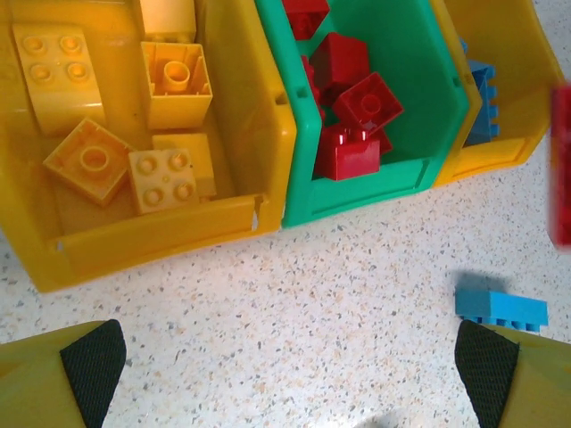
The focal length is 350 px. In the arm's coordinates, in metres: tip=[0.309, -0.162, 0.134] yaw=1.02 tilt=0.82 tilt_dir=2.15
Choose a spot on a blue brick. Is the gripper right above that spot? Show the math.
Blue brick: at (496, 308)
Going straight down, the gripper lands at: (204, 320)
Offset right in the image ≈ 0.205 m
Offset up in the image ≈ 0.007 m
Image right, in the arm's axes = (cos(yaw), sin(yaw)) = (cos(1.02), sin(1.02)) = (0.523, 0.852)
Image up, in the arm's axes = (-sin(yaw), cos(yaw)) = (-0.852, 0.523)
Move = offset right · image right + offset up · image up = 0.205 · (0.523, 0.852) + 0.007 · (-0.852, 0.523) = (0.101, 0.178) m
New position = tip + move = (0.309, -0.162) + (0.101, 0.178) = (0.410, 0.016) m
Distance to move = √(0.101² + 0.178²) = 0.205 m
Lined up (within 0.02 m)? 0.205 ≥ 0.02, so no
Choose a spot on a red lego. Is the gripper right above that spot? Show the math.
Red lego: at (368, 106)
Going straight down, the gripper lands at: (204, 320)
Offset right in the image ≈ 0.088 m
Offset up in the image ≈ 0.134 m
Image right, in the arm's axes = (cos(yaw), sin(yaw)) = (cos(1.02), sin(1.02)) = (0.523, 0.852)
Image up, in the arm's axes = (-sin(yaw), cos(yaw)) = (-0.852, 0.523)
Move = offset right · image right + offset up · image up = 0.088 · (0.523, 0.852) + 0.134 · (-0.852, 0.523) = (-0.068, 0.145) m
New position = tip + move = (0.309, -0.162) + (-0.068, 0.145) = (0.241, -0.017) m
Distance to move = √((-0.068)² + 0.145²) = 0.160 m
Lined up (within 0.02 m)? 0.160 ≥ 0.02, so no
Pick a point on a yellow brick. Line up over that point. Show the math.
Yellow brick: at (163, 183)
Going straight down, the gripper lands at: (204, 320)
Offset right in the image ≈ -0.032 m
Offset up in the image ≈ 0.069 m
Image right, in the arm's axes = (cos(yaw), sin(yaw)) = (cos(1.02), sin(1.02)) = (0.523, 0.852)
Image up, in the arm's axes = (-sin(yaw), cos(yaw)) = (-0.852, 0.523)
Move = offset right · image right + offset up · image up = -0.032 · (0.523, 0.852) + 0.069 · (-0.852, 0.523) = (-0.076, 0.009) m
New position = tip + move = (0.309, -0.162) + (-0.076, 0.009) = (0.233, -0.153) m
Distance to move = √((-0.076)² + 0.009²) = 0.077 m
Lined up before moving (within 0.02 m)? 0.077 ≥ 0.02, so no
